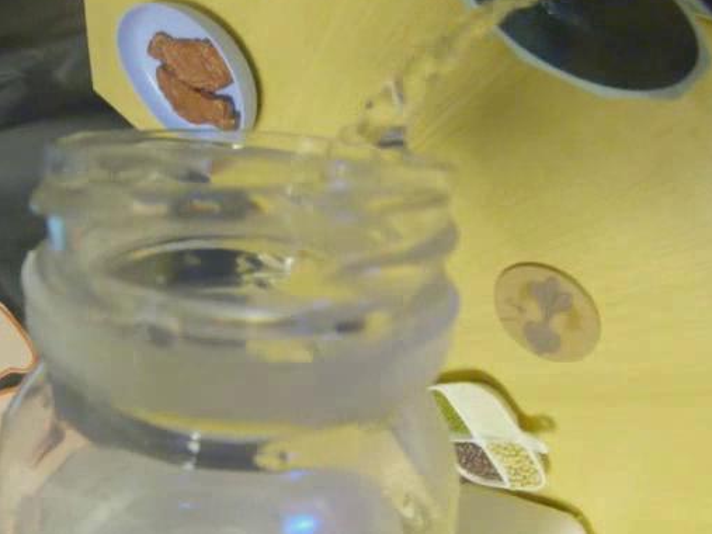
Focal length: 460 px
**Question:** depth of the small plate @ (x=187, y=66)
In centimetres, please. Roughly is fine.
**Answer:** ~38cm

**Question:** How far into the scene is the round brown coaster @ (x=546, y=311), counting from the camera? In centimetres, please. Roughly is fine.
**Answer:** ~34cm

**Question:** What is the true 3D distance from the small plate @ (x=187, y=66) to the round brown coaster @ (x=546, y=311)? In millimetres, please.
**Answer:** ~386mm

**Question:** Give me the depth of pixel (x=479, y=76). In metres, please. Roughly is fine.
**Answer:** ~0.26m

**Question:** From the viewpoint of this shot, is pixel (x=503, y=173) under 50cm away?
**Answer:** yes

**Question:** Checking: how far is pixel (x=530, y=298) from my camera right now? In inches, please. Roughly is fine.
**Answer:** ~14in

